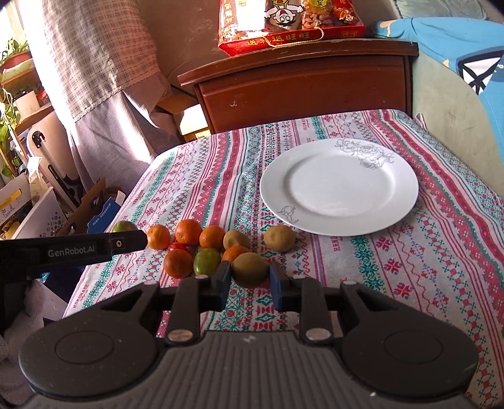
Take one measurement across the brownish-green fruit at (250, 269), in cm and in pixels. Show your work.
Real size: about 2.3 cm
Edges: (250, 252), (250, 288)
Size in the image = 288 - 252 = 36 px
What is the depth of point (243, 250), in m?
0.215
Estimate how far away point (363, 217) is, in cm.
22.5
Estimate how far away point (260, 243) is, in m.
0.251
